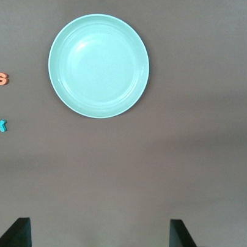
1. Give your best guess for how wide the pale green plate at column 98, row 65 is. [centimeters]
19.9 centimeters.
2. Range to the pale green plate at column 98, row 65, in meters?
0.484 meters.
